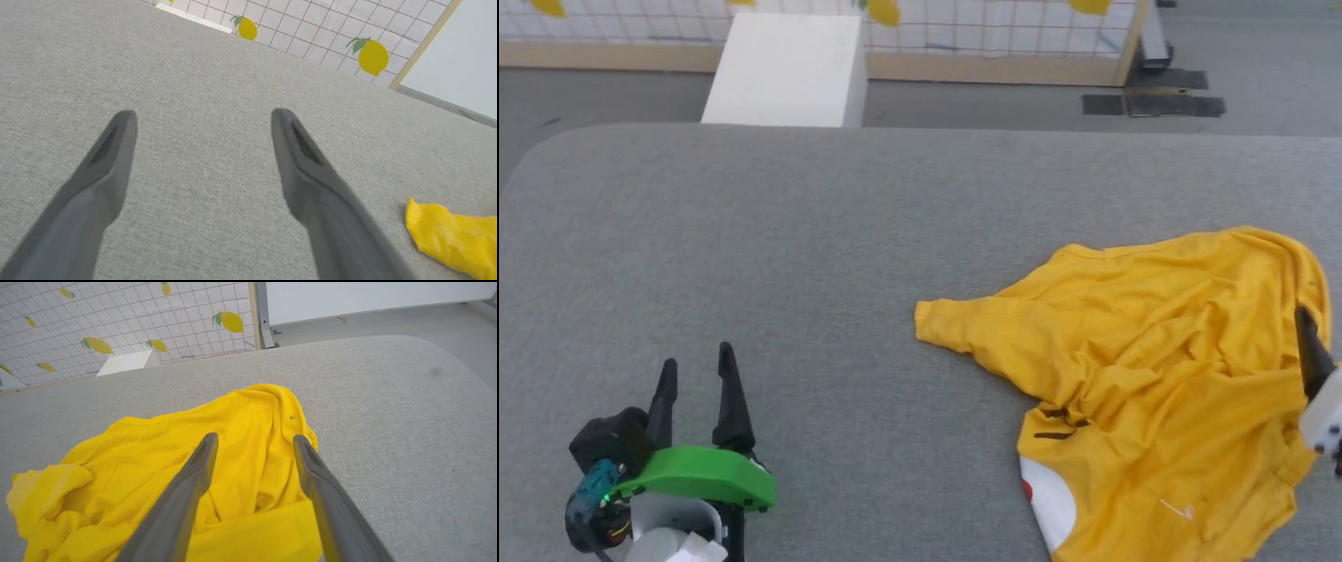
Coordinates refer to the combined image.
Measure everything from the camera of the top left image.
<question>Judging from the image, how far is the surface at [470, 219] from the surface at [446, 84]?
A: 105 centimetres B: 63 centimetres</question>
<answer>A</answer>
<question>How far from the camera would you say the surface at [143, 17] is?
A: 23 centimetres B: 36 centimetres</question>
<answer>B</answer>
<question>the camera and the surface at [386, 15] less than 200 centimetres apart?
A: Yes B: No</question>
<answer>A</answer>
<question>What's the 3D distance the surface at [65, 26] to the surface at [8, 111]?
A: 7 centimetres B: 13 centimetres</question>
<answer>B</answer>
<question>Please tell me whether the surface at [8, 111] or the surface at [65, 26] is farther from the camera.
A: the surface at [65, 26] B: the surface at [8, 111]</question>
<answer>A</answer>
<question>From the camera's point of view, which is nearer: the surface at [470, 219] or the surface at [102, 114]?
A: the surface at [102, 114] B: the surface at [470, 219]</question>
<answer>A</answer>
